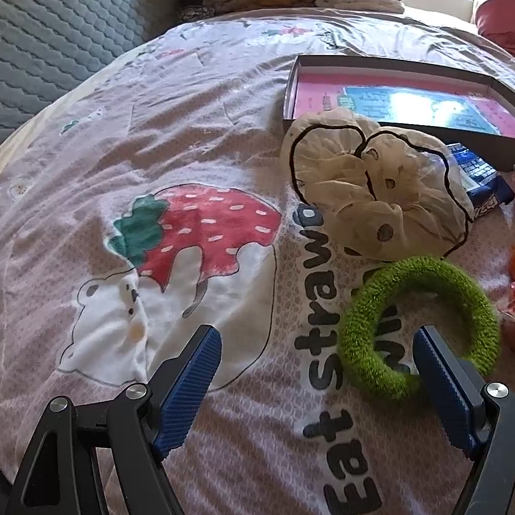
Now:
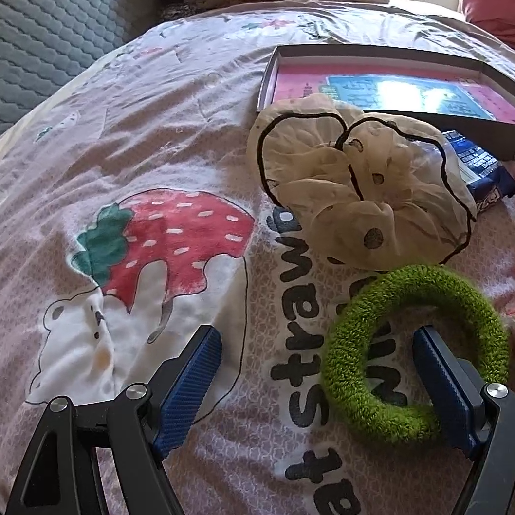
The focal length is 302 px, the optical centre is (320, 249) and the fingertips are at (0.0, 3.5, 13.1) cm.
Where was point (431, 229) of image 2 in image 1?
[433, 228]
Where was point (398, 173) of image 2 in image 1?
[407, 179]
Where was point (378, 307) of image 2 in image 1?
[387, 288]
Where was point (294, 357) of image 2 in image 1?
[314, 331]
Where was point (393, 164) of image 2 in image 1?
[404, 172]
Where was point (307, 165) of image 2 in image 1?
[330, 169]
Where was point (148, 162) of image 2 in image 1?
[178, 159]
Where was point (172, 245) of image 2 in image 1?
[206, 233]
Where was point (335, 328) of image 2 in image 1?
[351, 305]
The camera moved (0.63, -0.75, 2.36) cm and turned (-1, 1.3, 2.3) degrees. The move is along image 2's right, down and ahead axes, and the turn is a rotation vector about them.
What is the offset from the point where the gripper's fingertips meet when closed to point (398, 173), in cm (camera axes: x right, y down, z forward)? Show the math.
Match in image 1: (407, 179)
Lens distortion: small
With the camera's turn undone = (407, 179) rotated by (1, -1.3, -2.3) degrees = (397, 171)
Shift in y = 171 − 173 = -2 px, too small to triangulate
Depth by eye ≈ 14.1 cm
Right of the camera ≈ 3.8 cm
Down from the camera ≈ -3.8 cm
From the fingertips = (right, down, depth) − fingertips = (3.8, -3.8, 14.1) − (0.0, 3.5, 13.1) = (3.8, -7.3, 1.0) cm
Would closing now pinch that exact spot? no
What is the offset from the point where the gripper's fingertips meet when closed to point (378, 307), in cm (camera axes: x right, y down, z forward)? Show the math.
Match in image 1: (387, 288)
Lens distortion: small
With the camera's turn undone = (387, 288) rotated by (1, -1.3, -2.3) degrees = (381, 280)
Shift in y = 280 − 307 = -27 px
Pixels from centre = 280 − 249 = 31 px
Depth = (focal length × move down − pixels from centre × move ahead) ÷ shift = (302 × (-0.75) − 31 × 2.36) ÷ (-27) = (-226.5 − 73.16) ÷ (-27) = -299.66 ÷ (-27) = 11.1 cm
Right of the camera = (x − centre x) × depth ÷ focal length = (378 − 320) × 11.1 ÷ 302 = 2.1 cm
Down from the camera = (y − centre y) × depth ÷ focal length = (307 − 249) × 11.1 ÷ 302 = 2.1 cm
From the fingertips = (right, down, depth) − fingertips = (2.1, 2.1, 11.1) − (0.0, 3.5, 13.1) = (2.1, -1.4, -2.0) cm
Would closing now pinch that exact spot? maybe
